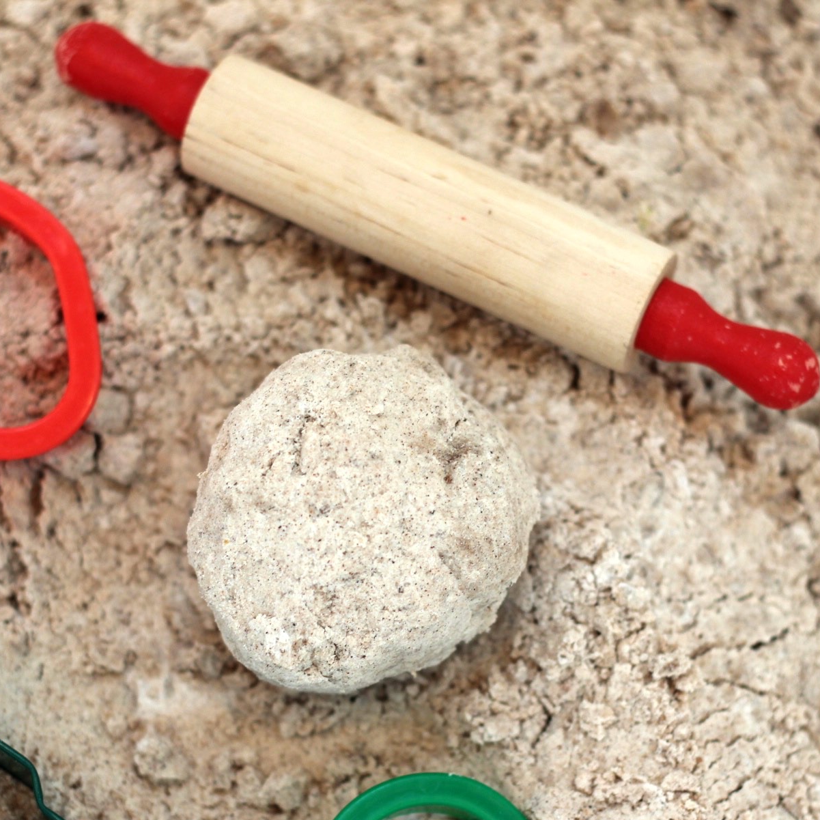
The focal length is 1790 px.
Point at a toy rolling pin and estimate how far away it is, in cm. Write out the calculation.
Position in the image: (432, 214)
Edges: (61, 45), (815, 388)
Size in the image = √((815 - 61)² + (388 - 45)²) = 828 px
True size ≈ 18.4 cm
Depth = focal length · true size / size in the image = 1790 · 18.4 / 828 = 39.8 cm
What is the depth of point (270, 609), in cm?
36.3
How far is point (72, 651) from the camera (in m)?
0.398
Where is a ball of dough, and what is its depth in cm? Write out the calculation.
Position in the image: (357, 521)
Edges: (232, 650), (472, 400)
Size in the image = √((472 - 232)² + (650 - 400)²) = 347 px
True size ≈ 7.0 cm
Depth = focal length · true size / size in the image = 1790 · 7.0 / 347 = 36.1 cm
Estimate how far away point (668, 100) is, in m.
0.429
